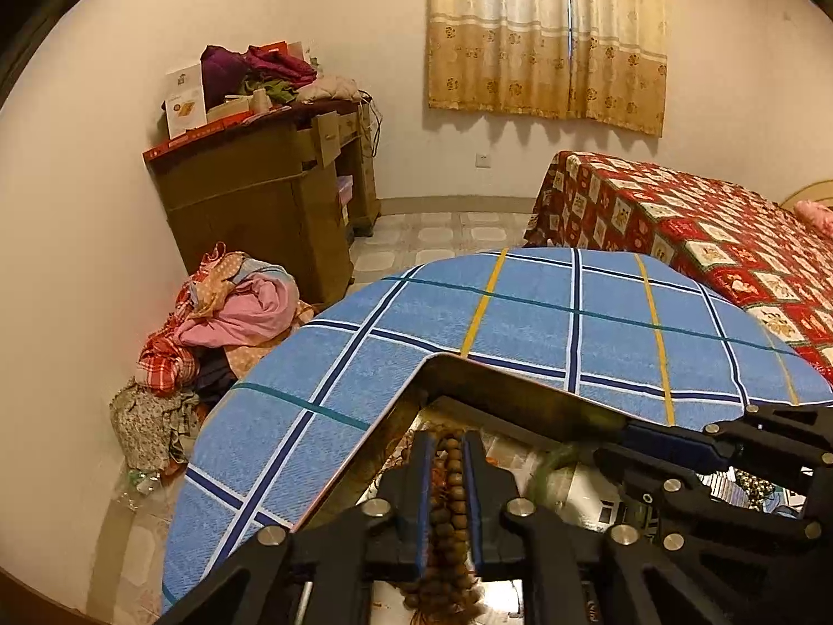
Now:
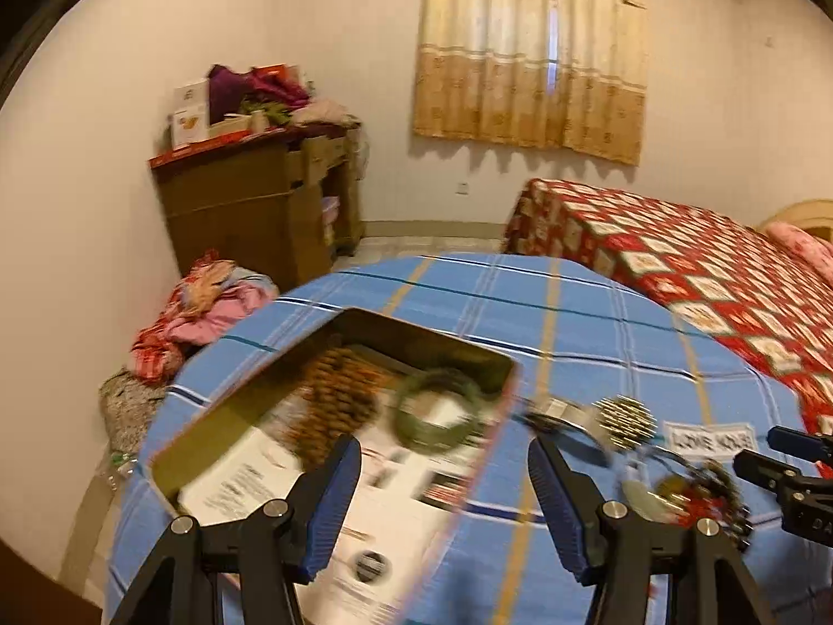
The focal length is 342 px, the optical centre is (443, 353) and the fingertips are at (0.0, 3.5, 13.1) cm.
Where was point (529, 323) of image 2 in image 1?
[636, 347]
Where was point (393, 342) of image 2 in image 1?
[499, 396]
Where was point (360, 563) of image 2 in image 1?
out of view
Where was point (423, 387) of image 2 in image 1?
[557, 467]
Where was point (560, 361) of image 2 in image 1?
[683, 402]
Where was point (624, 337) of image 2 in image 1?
[731, 362]
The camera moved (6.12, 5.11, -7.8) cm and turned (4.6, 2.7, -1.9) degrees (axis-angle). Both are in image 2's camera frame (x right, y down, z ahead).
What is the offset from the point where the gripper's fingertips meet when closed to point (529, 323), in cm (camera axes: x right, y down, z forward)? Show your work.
In image 1: (636, 347)
Lens distortion: too large to triangulate
Estimated depth: about 32.9 cm
Right of the camera: about 8.5 cm
Down from the camera: about -3.0 cm
From the fingertips = (right, down, depth) - fingertips = (8.5, -3.0, 32.9) - (0.0, 3.5, 13.1) = (8.5, -6.5, 19.8) cm
Would the fingertips close on that exact spot? no
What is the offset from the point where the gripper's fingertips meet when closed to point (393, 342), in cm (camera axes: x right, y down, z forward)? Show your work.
In image 1: (499, 396)
Lens distortion: small
With the camera's turn undone = (499, 396) rotated by (-4.6, -2.7, 1.9) degrees = (481, 425)
Parallax in x = 481 - 393 = 88 px
Pixels from centre = 481 - 443 = 38 px
Depth = (focal length * move right - pixels from centre * move ahead) / parallax = (342 * 6.12 - 38 * (-7.8)) / 88 = (2093.04 - (-296.4)) / 88 = 2389.44 / 88 = 27.2 cm
Right of the camera = (x - centre x) * depth / focal length = (393 - 443) * 27.2 / 342 = -4.0 cm
Down from the camera = (y - centre y) * depth / focal length = (342 - 353) * 27.2 / 342 = -0.9 cm
From the fingertips = (right, down, depth) - fingertips = (-4.0, -0.9, 27.2) - (0.0, 3.5, 13.1) = (-4.0, -4.4, 14.1) cm
Would the fingertips close on that exact spot? no
